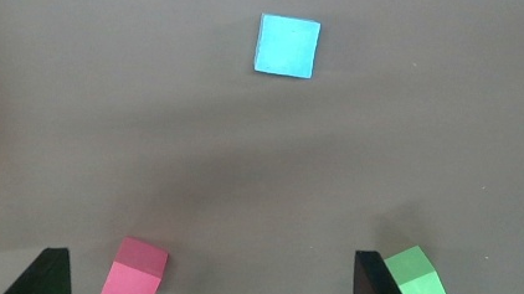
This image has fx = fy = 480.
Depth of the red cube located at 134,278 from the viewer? Roughly 21.9 inches.
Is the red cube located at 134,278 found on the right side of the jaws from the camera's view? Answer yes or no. No.
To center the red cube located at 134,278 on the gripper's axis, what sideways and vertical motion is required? Left 4.7 inches / down 8.0 inches.
